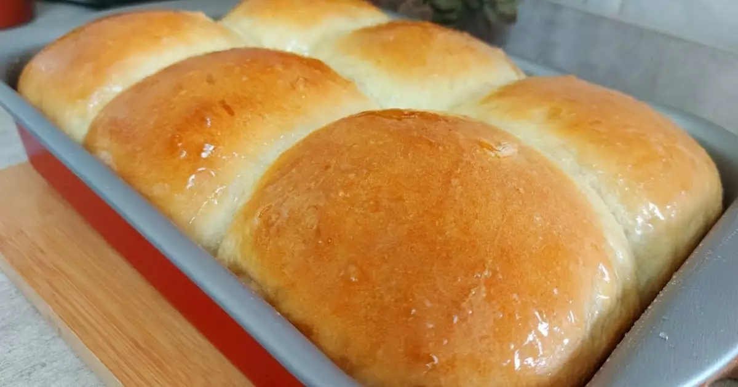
(1) The bread roll located at (x=214, y=130) is how far from the camera? No need to be exact. Don't use digits.
Solution: Two hundred ninety-two millimetres
(2) Compare the depth of pixel (x=104, y=82) and pixel (x=448, y=175). Which is farther?
Solution: Pixel (x=104, y=82)
(3) What distance separates pixel (x=104, y=82) from the bread roll located at (x=214, y=130)? No need to be exact. Don't use digits.
Solution: Sixty-one millimetres
(4) More than 100 millimetres between the camera and pixel (x=174, y=316)? Return a boolean.
Solution: True
(5) What's the distance from my viewpoint to pixel (x=537, y=276)? No need to be exact. Don't use digits.
Solution: Two hundred thirty-nine millimetres
